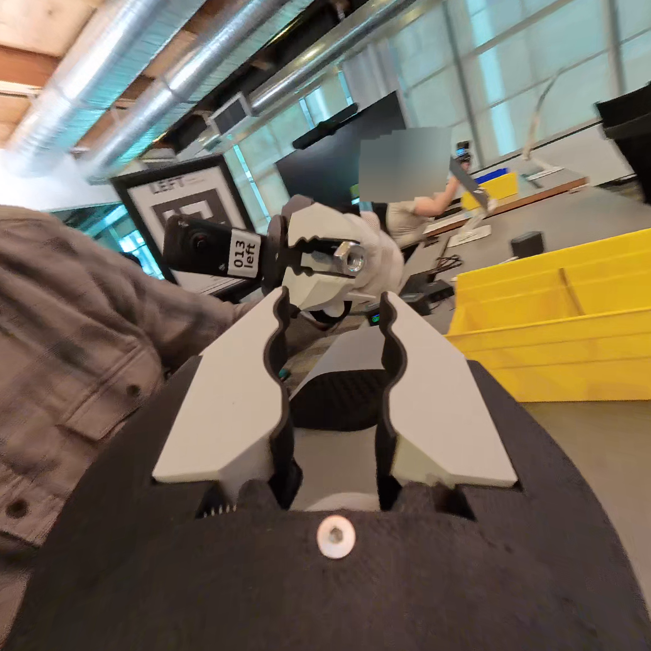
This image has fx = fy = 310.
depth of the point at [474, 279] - 49 cm.
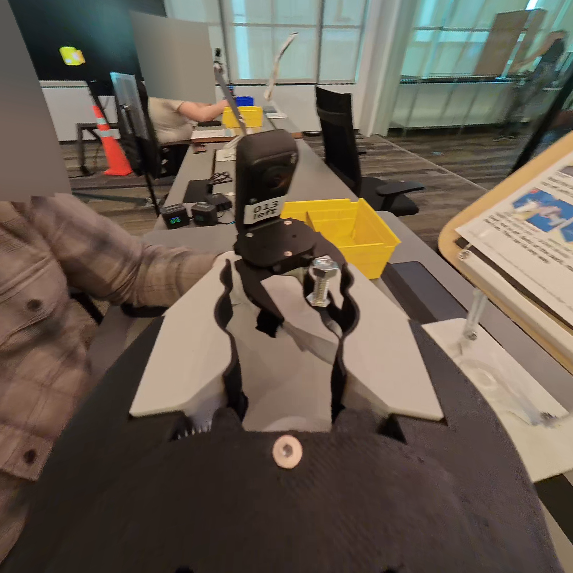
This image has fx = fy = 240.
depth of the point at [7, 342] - 24 cm.
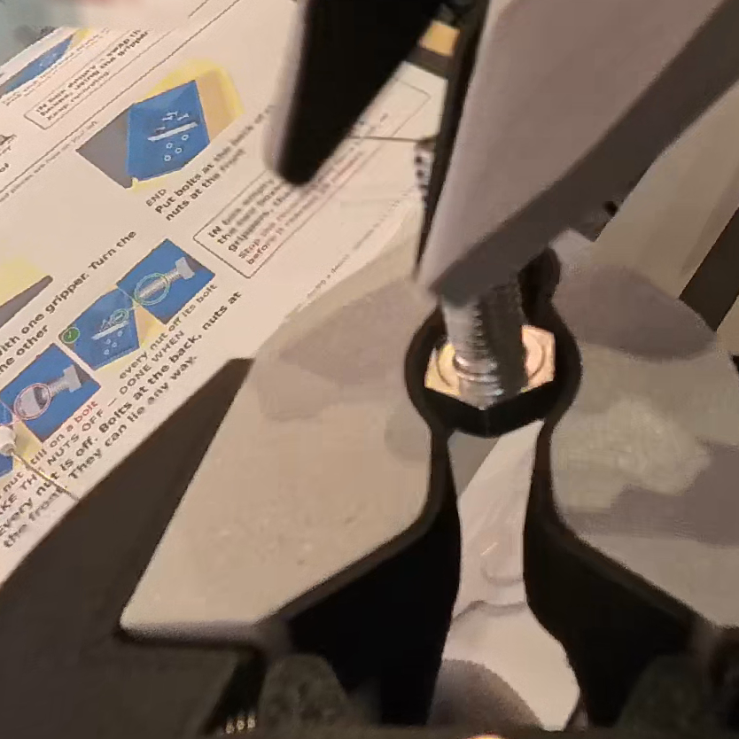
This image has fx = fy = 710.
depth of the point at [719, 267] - 41 cm.
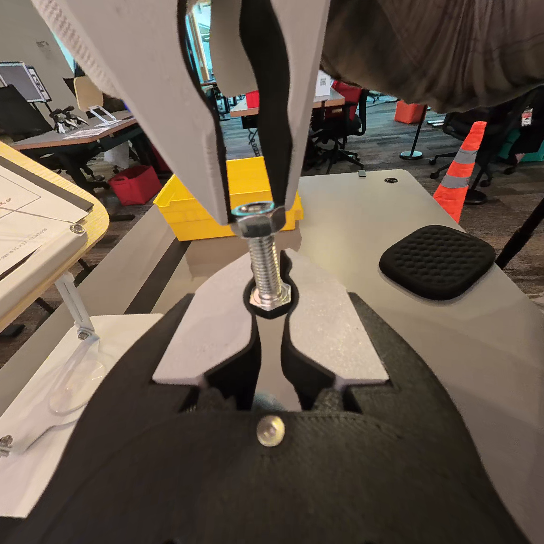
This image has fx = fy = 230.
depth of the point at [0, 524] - 21 cm.
